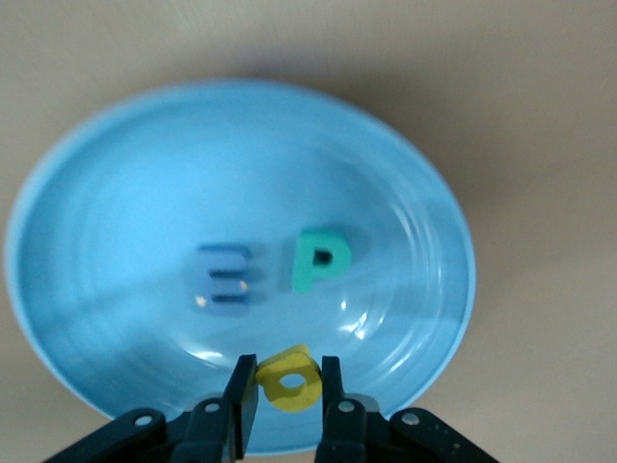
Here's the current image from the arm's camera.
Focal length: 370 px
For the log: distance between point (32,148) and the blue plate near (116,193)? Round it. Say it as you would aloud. Four centimetres.
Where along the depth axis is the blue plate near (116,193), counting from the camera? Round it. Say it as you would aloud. Fifteen centimetres.
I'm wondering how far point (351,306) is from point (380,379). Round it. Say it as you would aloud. Five centimetres.
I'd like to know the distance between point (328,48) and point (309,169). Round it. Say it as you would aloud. Five centimetres.
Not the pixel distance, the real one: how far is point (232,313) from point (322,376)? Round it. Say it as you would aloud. Six centimetres.
